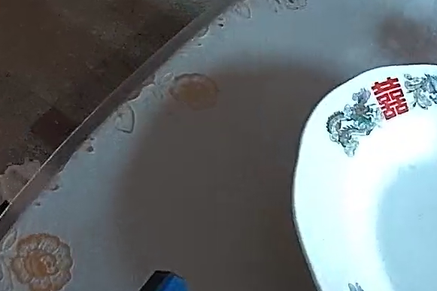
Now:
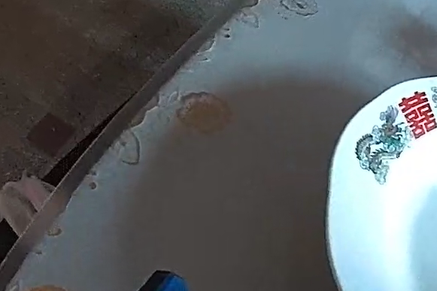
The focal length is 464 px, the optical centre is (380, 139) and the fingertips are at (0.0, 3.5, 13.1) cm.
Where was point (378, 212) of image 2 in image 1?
[345, 182]
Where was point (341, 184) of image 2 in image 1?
[310, 154]
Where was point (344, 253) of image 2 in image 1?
[308, 215]
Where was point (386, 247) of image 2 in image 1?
[351, 214]
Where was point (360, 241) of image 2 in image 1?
[326, 206]
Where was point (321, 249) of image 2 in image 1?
[288, 210]
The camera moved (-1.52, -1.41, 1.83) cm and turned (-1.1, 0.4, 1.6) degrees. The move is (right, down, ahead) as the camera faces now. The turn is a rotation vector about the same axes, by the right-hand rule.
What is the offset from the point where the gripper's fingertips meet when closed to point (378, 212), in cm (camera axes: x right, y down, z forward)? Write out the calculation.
Same point in image 1: (345, 182)
Lens distortion: small
Corrected for the turn = (345, 182) rotated by (1.1, -0.4, -1.6) degrees = (343, 174)
Disparity in y = 174 - 212 = -38 px
Pixels from centre = 174 - 139 = 35 px
Depth = (focal length · move down - pixels from centre · move ahead) / disparity = (464 · (-1.41) - 35 · 1.83) / (-38) = (-654.24 - 64.05) / (-38) = -718.29 / (-38) = 18.9 cm
Right of the camera = (x - centre x) · depth / focal length = (378 - 380) · 18.9 / 464 = -0.1 cm
Down from the camera = (y - centre y) · depth / focal length = (212 - 139) · 18.9 / 464 = 3.0 cm
From the fingertips = (right, down, depth) - fingertips = (-0.1, 3.0, 18.9) - (0.0, 3.5, 13.1) = (-0.1, -0.5, 5.8) cm
Between the fingers? no
